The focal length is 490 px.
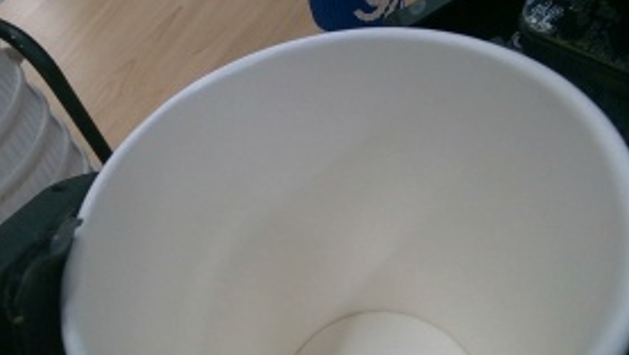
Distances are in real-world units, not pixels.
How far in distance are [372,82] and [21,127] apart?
12.5cm

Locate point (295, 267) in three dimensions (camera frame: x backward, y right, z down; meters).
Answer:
(-0.114, -0.005, 0.021)

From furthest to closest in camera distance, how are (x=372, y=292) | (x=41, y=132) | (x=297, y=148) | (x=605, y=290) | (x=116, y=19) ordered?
(x=116, y=19) > (x=41, y=132) > (x=372, y=292) > (x=297, y=148) > (x=605, y=290)

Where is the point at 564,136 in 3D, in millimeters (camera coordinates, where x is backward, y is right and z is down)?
(-74, 37, -6)

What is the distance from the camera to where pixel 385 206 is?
10.6 centimetres

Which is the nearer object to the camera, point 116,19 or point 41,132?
point 41,132

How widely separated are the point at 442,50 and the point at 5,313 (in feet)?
0.256

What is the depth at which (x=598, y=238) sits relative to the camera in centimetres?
6.8

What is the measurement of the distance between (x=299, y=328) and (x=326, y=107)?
60 millimetres

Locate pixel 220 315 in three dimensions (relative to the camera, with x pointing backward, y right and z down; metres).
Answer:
(-0.098, -0.019, 0.028)

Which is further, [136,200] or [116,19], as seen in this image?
[116,19]

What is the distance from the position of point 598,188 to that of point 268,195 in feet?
0.190

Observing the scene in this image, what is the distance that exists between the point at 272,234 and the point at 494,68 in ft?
0.175

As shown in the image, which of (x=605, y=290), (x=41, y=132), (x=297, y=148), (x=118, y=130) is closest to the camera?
(x=605, y=290)

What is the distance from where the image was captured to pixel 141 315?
7.9 cm

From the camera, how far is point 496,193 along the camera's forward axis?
89 millimetres

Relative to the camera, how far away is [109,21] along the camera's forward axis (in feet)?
1.367

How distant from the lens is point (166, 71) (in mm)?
355

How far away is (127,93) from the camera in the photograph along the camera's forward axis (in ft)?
1.132

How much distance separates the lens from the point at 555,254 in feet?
0.255

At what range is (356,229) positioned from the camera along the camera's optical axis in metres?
0.111

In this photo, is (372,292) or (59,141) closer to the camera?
(372,292)
